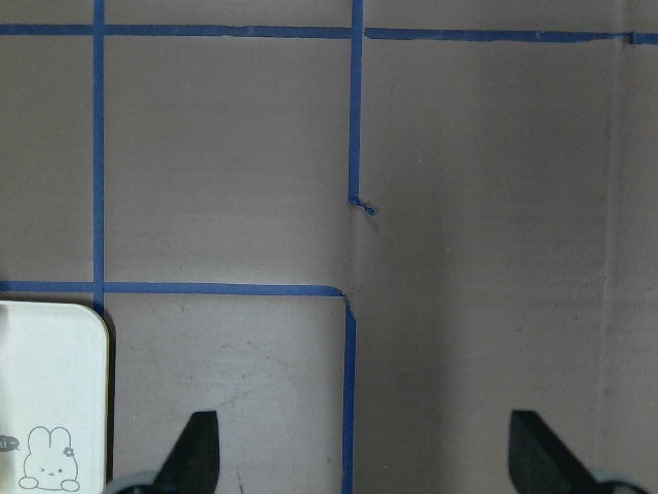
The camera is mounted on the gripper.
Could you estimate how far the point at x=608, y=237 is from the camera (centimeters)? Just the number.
44.7
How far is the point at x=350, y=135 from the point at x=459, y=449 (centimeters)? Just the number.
31.5
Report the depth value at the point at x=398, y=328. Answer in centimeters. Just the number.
45.2
